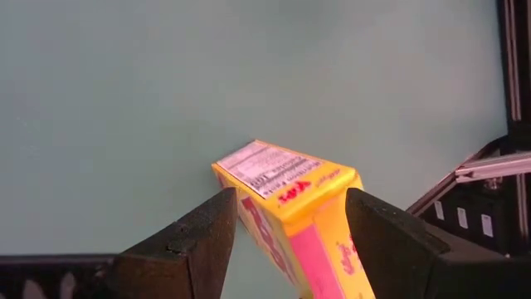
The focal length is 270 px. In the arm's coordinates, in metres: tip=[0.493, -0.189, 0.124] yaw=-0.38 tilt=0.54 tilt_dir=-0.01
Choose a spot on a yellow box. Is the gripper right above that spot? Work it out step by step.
Yellow box: pixel (285, 193)
Spot straight below the gripper: (275, 190)
Offset right in the image ≈ 0.005 m
Offset up in the image ≈ -0.002 m
Image right, in the arm's axes = (cos(yaw), sin(yaw)) = (cos(-0.38), sin(-0.38)) = (0.929, -0.371)
Image up, in the arm's axes = (-sin(yaw), cos(yaw)) = (0.371, 0.929)
Move = offset right × image right + offset up × image up = 0.005 × (0.929, -0.371) + (-0.002) × (0.371, 0.929) = (0.004, -0.004) m
New position = tip + move = (0.493, -0.189) + (0.004, -0.004) = (0.497, -0.193) m
Length of the move = √(0.004² + (-0.004)²) = 0.006 m
Lined up (within 0.02 m)? 0.006 < 0.02, so yes
